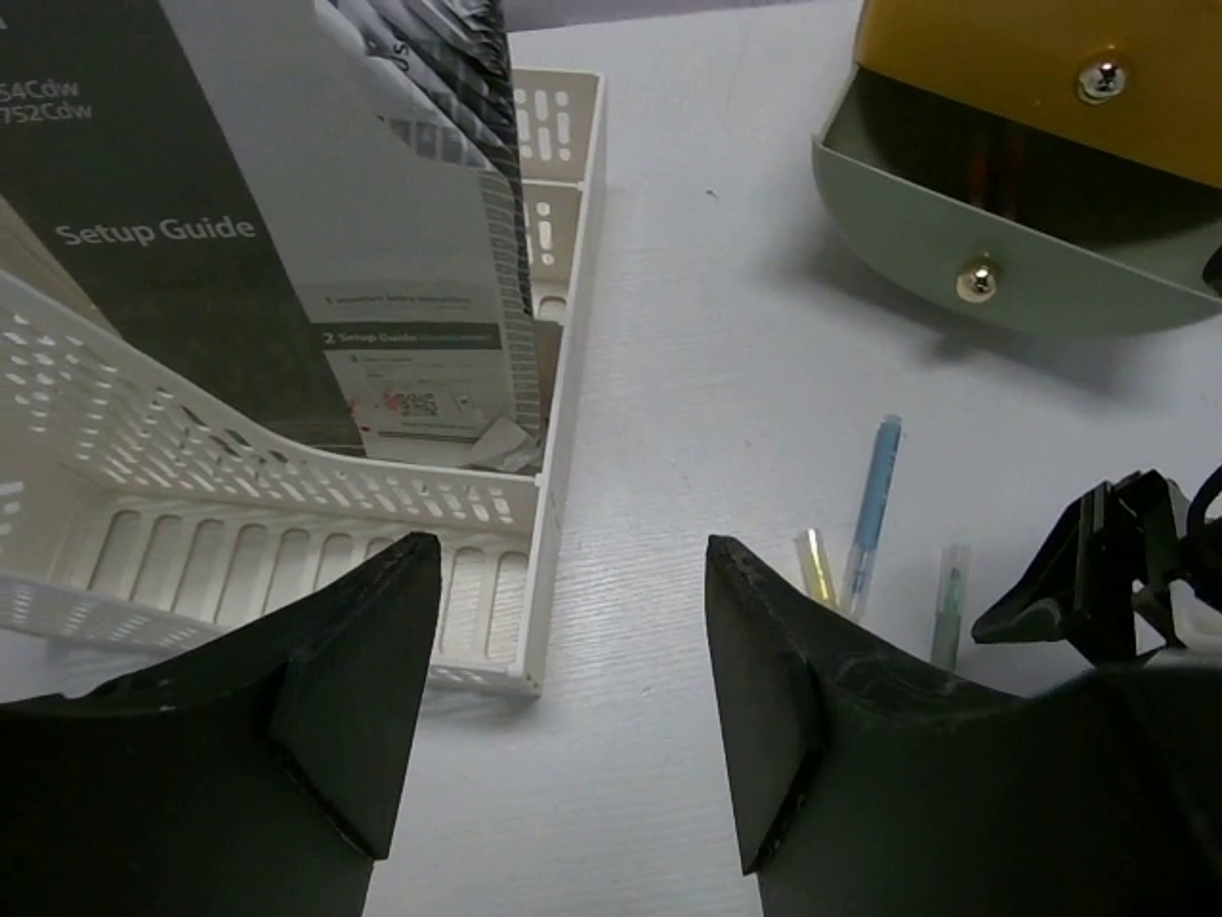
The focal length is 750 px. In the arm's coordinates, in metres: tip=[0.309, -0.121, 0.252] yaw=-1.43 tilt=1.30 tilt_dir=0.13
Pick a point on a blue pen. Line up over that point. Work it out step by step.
Blue pen: at (860, 572)
Where the gripper would land: (571, 697)
Error right in the image ≈ 0.151 m
Error up in the image ≈ 0.063 m
Image right, in the arm's axes = (cos(yaw), sin(yaw)) = (cos(-1.43), sin(-1.43)) = (0.140, -0.990)
Image up, in the arm's axes = (-sin(yaw), cos(yaw)) = (0.990, 0.140)
Move = error right × image right + error up × image up = 0.151 × (0.140, -0.990) + 0.063 × (0.990, 0.140) = (0.084, -0.141) m
Goal = tip + move = (0.309, -0.121) + (0.084, -0.141) = (0.393, -0.262) m
Distance to move = √(0.084² + (-0.141)²) = 0.164 m
Already lined up (within 0.02 m)? 0.164 ≥ 0.02, so no
